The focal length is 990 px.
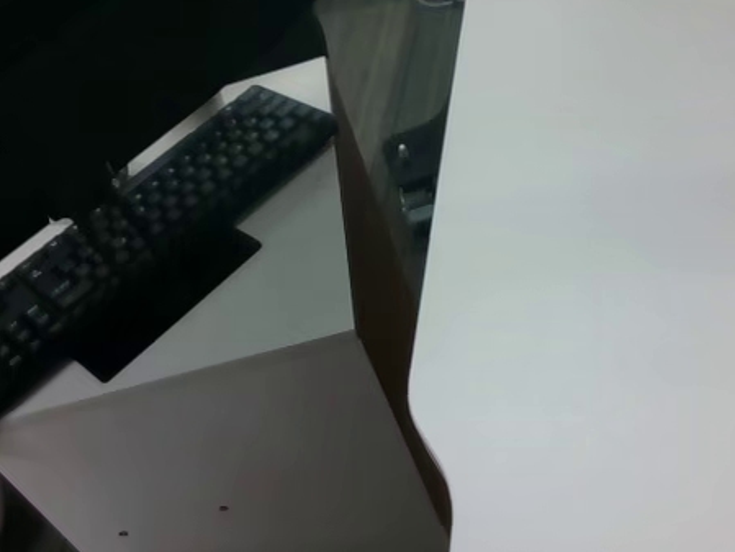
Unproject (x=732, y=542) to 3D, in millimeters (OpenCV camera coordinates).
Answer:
(116, 85, 319)

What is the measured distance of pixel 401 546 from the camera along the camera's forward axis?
0.959 meters

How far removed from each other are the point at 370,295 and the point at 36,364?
265 mm

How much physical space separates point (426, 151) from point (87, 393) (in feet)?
2.839

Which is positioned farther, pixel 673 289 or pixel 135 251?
pixel 135 251

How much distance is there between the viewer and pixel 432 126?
1537mm

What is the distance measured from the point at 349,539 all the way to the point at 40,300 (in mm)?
369

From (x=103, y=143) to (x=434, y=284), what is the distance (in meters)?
0.390

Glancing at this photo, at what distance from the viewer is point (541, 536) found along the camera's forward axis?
34.1 cm

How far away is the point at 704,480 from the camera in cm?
33.6

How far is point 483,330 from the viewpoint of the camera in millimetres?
407

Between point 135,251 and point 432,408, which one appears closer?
point 432,408

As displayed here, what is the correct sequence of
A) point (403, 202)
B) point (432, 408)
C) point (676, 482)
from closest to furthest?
point (676, 482), point (432, 408), point (403, 202)

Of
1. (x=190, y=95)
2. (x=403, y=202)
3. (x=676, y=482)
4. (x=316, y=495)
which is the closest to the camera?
(x=676, y=482)

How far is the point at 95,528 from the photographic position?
2.894 ft

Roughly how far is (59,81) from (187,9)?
11.1cm

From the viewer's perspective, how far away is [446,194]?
0.466 meters

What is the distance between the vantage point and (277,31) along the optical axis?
81.1 cm

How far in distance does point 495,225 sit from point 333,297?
0.312 m

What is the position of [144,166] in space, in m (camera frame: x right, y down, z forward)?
(-0.194, -0.096, 0.868)

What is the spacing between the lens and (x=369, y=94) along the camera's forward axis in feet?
5.895

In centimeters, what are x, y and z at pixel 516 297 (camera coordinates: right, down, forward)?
(6.2, 0.9, 41.3)

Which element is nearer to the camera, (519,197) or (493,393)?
(493,393)
